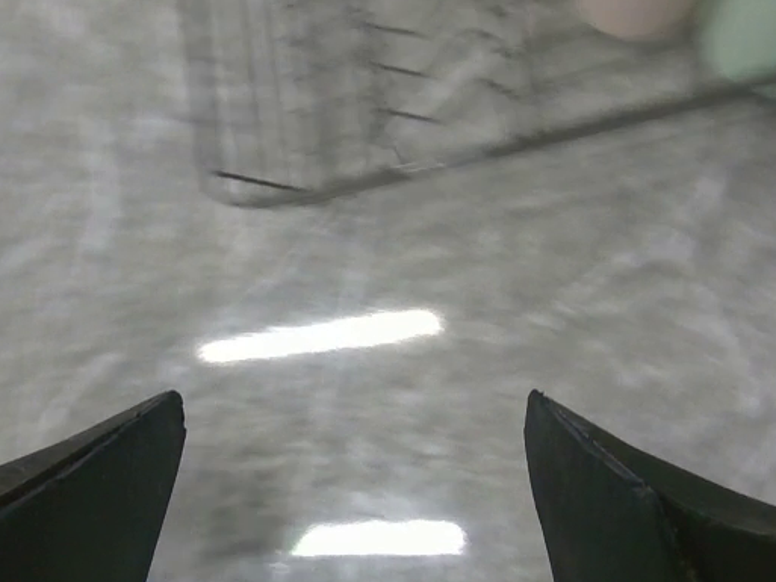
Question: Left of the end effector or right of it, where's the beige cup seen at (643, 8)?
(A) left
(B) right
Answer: B

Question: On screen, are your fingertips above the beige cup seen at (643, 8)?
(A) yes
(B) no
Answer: B

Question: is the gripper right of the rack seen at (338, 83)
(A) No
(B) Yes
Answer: B

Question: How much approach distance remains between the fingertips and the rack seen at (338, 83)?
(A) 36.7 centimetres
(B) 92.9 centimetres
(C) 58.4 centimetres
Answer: A

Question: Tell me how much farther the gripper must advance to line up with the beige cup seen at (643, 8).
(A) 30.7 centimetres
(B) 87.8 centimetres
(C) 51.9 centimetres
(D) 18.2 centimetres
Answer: A

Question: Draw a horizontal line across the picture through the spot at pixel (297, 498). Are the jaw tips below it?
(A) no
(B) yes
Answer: A

